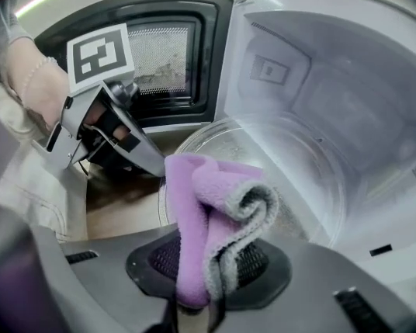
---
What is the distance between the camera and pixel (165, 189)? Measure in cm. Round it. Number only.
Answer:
16
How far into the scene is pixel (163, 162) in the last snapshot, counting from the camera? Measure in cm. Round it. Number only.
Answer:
15
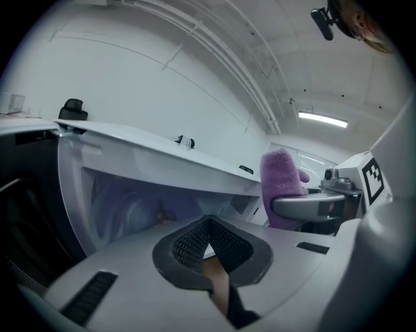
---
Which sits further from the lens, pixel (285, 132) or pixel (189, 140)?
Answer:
pixel (285, 132)
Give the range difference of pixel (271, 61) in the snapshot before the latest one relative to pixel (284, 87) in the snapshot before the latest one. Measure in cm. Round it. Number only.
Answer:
-7
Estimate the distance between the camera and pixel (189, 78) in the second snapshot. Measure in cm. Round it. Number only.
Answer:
144
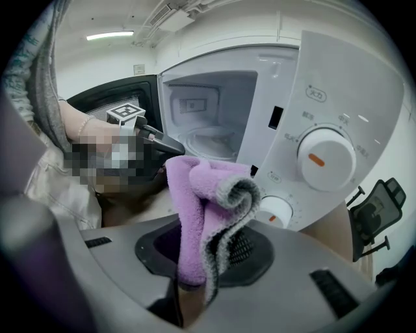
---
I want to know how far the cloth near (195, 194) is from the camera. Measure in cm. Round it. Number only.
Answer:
8
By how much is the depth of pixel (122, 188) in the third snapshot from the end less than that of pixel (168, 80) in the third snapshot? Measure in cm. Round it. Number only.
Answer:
5
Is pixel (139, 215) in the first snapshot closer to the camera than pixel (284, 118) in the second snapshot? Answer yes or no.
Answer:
yes
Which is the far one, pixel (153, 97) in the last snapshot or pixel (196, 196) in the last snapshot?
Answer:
pixel (153, 97) in the last snapshot
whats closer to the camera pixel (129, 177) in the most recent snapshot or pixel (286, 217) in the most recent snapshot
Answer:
pixel (286, 217) in the most recent snapshot
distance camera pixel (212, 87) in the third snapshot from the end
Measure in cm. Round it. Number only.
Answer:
19
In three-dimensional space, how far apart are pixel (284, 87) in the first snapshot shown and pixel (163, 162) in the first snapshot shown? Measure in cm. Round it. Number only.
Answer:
37
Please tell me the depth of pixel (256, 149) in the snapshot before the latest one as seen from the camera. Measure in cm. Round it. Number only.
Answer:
325
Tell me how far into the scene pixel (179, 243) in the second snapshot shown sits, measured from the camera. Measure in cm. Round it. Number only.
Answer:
6
